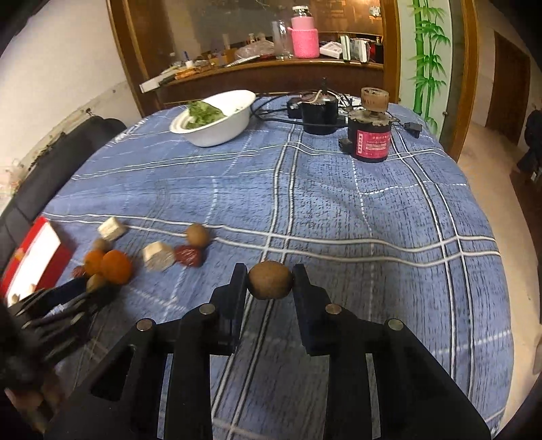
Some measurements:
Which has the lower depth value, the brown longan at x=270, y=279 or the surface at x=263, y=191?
The nearer one is the brown longan at x=270, y=279.

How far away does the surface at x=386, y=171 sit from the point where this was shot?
The depth is 8.2 inches.

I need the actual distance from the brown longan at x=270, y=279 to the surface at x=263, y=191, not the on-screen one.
My estimate is 4.5 inches.

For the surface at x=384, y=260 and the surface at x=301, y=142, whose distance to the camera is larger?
The farther one is the surface at x=301, y=142.

